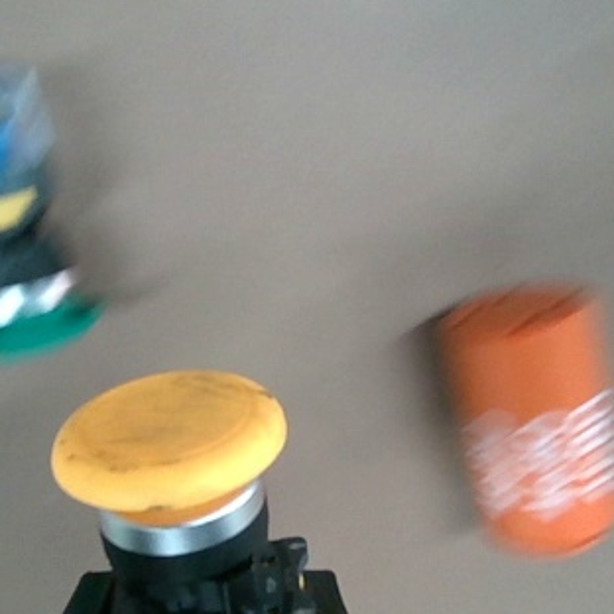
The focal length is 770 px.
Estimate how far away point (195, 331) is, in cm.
25.7
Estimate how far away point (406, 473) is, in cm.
28.1
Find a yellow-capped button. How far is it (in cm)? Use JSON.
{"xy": [158, 449], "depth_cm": 11.7}
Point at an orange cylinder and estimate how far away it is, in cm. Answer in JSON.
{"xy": [524, 347], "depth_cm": 22.6}
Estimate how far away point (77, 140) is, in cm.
23.6
